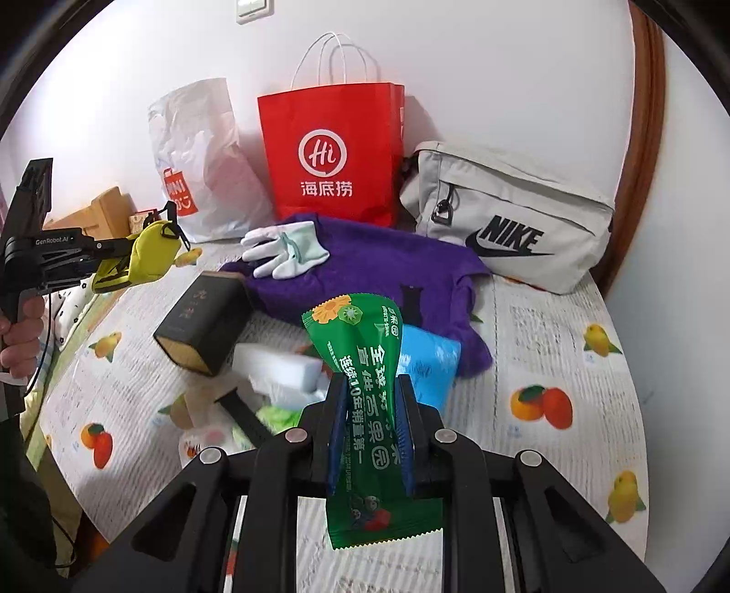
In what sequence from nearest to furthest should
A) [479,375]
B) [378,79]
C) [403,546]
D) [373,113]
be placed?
[403,546] < [479,375] < [373,113] < [378,79]

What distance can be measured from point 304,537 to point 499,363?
273 millimetres

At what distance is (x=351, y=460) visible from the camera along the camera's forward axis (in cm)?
9.4

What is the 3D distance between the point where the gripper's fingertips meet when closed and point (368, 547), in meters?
0.160

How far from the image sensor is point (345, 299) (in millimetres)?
144

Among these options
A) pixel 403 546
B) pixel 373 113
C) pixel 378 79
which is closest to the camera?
pixel 403 546

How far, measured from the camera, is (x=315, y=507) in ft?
0.635

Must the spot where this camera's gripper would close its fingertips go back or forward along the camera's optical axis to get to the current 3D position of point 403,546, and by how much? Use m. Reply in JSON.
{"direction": "forward", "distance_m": 0.038}

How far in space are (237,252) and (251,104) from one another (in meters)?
0.339

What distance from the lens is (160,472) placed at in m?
0.195

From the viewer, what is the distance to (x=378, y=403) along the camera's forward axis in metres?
0.110

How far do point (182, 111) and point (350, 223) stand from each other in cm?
37.2

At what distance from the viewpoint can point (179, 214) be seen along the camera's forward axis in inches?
17.41

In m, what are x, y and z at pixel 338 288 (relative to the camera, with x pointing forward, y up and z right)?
(0.392, 0.031, -0.045)

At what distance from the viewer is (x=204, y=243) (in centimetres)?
51.2

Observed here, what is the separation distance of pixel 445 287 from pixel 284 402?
0.266 metres

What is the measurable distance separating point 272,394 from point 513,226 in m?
0.376

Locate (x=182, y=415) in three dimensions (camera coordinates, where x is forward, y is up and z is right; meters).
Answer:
(0.248, -0.118, -0.212)

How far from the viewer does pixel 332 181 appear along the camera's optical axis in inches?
17.24

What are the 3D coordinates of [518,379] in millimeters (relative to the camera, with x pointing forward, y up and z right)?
(283, -79, 167)

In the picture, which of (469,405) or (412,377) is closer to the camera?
(412,377)

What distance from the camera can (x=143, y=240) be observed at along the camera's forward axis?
0.163m

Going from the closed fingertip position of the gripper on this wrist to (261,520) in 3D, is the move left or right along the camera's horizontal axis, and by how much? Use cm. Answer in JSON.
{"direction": "left", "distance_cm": 2.4}

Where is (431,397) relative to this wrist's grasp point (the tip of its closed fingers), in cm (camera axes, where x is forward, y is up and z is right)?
(8.3, -3.3, 4.7)

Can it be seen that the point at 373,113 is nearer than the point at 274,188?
Yes

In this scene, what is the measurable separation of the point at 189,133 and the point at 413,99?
40.5cm

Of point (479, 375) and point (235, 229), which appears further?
point (235, 229)
